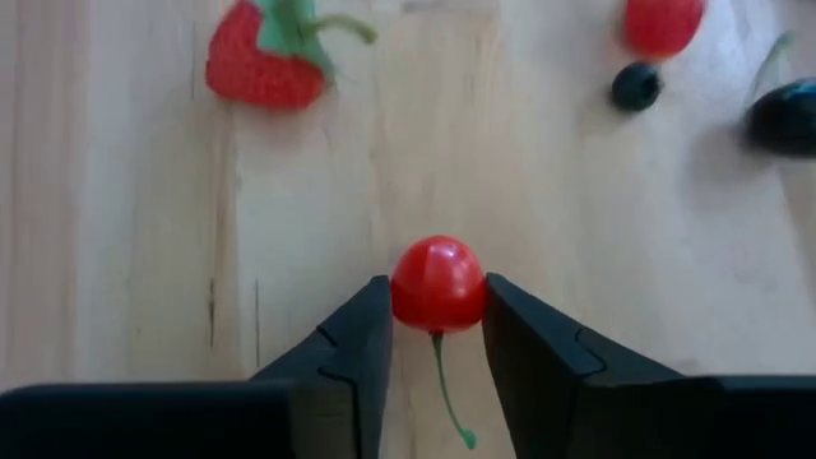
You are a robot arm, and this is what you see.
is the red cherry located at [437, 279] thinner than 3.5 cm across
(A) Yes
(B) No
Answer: (A)
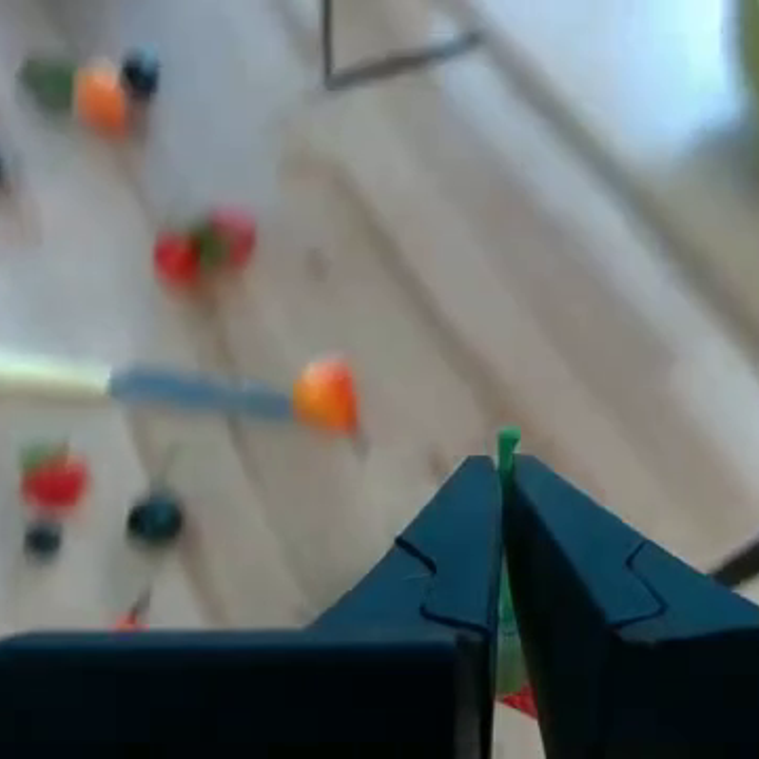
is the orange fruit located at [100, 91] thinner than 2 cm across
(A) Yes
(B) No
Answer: (B)
